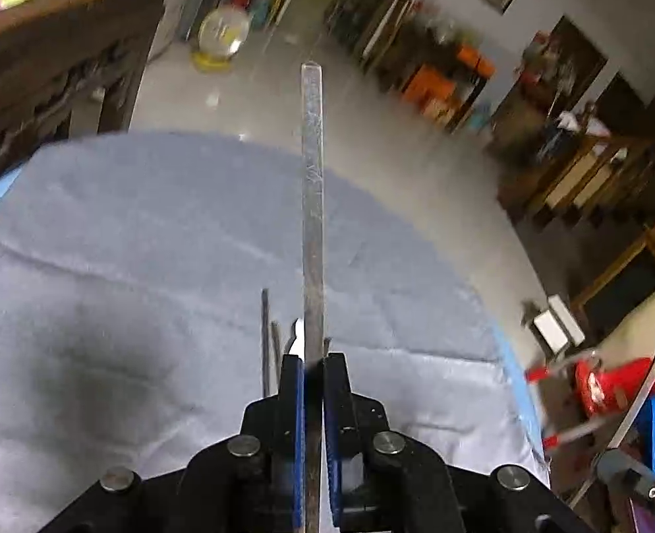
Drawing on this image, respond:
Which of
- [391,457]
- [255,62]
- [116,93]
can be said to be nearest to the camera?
[391,457]

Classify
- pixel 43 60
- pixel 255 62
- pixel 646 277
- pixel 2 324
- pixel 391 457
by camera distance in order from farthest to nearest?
pixel 255 62, pixel 646 277, pixel 43 60, pixel 2 324, pixel 391 457

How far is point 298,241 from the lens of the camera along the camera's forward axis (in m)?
0.58

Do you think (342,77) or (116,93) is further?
(342,77)

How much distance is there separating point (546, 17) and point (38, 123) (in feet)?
17.11

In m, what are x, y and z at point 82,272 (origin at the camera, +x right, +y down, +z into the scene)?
(-0.259, 0.007, 0.372)

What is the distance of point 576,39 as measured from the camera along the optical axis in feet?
12.34

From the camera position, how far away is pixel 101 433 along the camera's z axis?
0.935ft

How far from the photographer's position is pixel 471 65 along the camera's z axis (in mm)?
3558

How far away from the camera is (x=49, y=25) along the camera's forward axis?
342mm

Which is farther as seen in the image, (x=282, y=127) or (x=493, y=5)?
(x=493, y=5)

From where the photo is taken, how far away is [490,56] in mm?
4055

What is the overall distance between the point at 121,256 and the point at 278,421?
15.53 inches

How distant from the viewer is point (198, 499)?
6.3 cm

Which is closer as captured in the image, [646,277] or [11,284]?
[11,284]

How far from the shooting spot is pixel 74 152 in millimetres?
471

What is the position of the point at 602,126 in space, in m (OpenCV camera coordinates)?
(2.285, -1.134, 2.629)

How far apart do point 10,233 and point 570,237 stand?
343.2 cm

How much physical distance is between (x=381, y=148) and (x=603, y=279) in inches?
67.04

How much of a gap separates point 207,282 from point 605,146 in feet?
11.03

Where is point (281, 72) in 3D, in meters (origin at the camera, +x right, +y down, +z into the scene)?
(-0.349, -1.516, 2.896)

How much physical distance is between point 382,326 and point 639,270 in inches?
92.92

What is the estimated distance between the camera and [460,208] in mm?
2701
